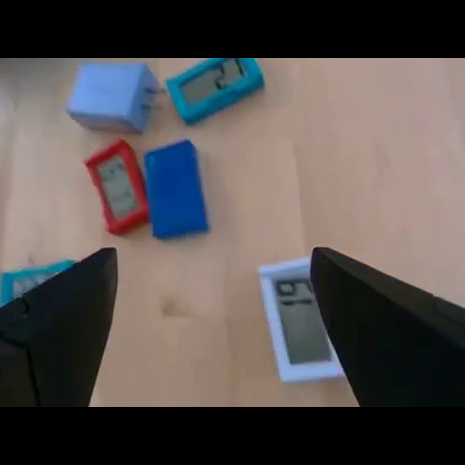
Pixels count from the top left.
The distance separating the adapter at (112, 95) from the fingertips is 206 millimeters.
